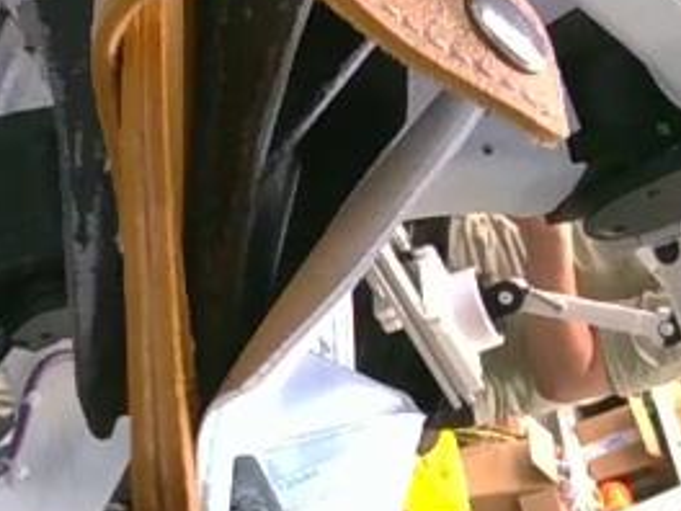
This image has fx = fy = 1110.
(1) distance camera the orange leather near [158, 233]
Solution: ~9.6 cm
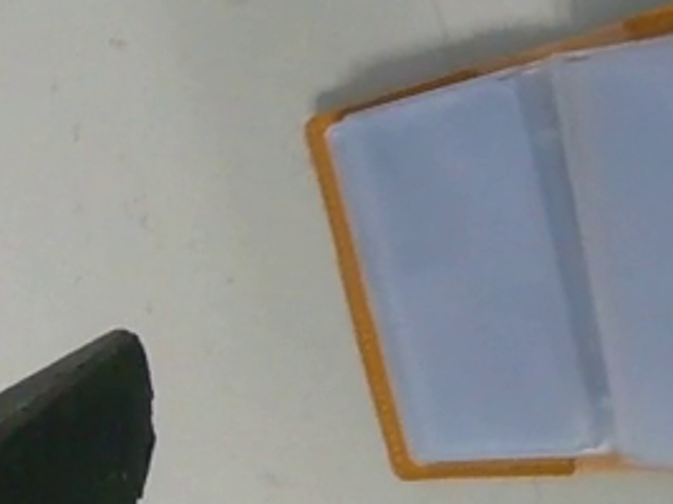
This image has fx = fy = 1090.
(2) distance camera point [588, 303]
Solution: ~24.9 cm
